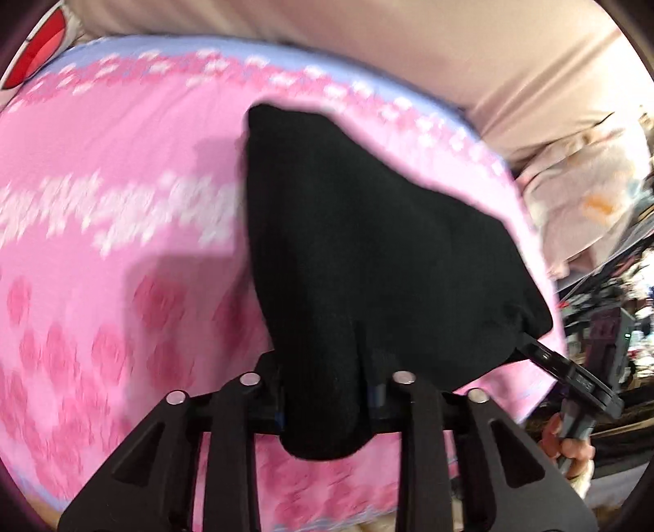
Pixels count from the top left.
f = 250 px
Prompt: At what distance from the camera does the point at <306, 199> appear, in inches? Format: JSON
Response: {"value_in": 5.8}

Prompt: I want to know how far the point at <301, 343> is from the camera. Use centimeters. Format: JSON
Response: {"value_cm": 9.4}

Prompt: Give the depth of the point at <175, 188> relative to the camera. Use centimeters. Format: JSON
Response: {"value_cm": 18.0}

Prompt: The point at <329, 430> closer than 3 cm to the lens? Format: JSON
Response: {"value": false}

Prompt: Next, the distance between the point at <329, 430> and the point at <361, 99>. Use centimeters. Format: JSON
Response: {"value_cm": 46.1}

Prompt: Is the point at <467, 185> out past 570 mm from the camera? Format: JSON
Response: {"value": false}

